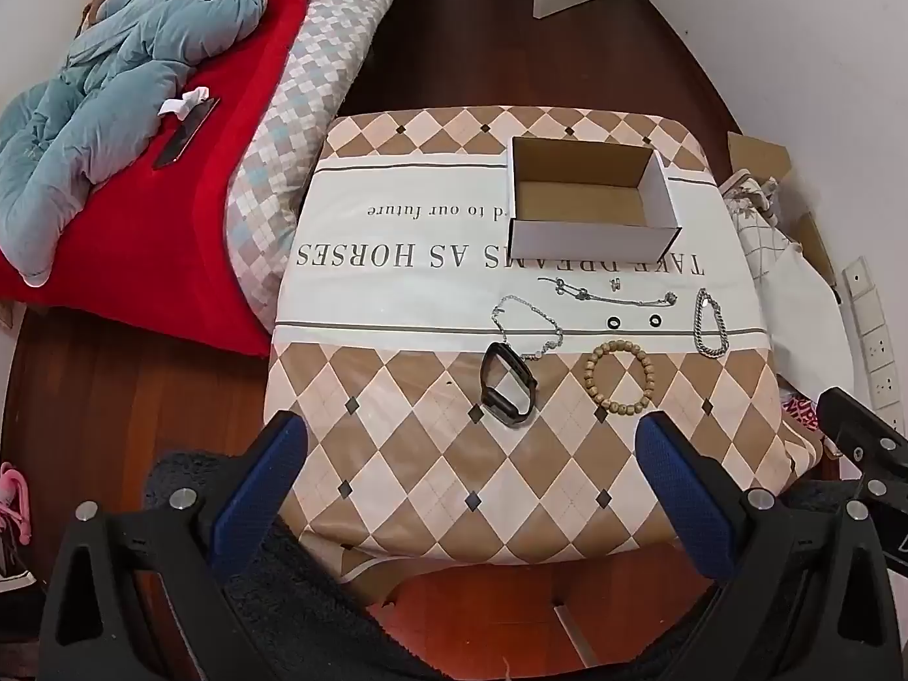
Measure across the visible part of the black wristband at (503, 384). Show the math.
Actual span ≈ 5.4 cm
Edge pixels: (480, 384), (537, 384)
Span in pixels = 537 - 480 = 57 px
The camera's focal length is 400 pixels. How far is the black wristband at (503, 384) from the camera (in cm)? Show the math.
Depth = focal length * actual span / span in pixels = 400 * 5.4 / 57 = 37.9 cm
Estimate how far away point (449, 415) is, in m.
0.365
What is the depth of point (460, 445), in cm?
35.3
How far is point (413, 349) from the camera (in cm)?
39.6
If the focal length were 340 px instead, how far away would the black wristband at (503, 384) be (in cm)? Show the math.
Depth = focal length * actual span / span in pixels = 340 * 5.4 / 57 = 32.2 cm
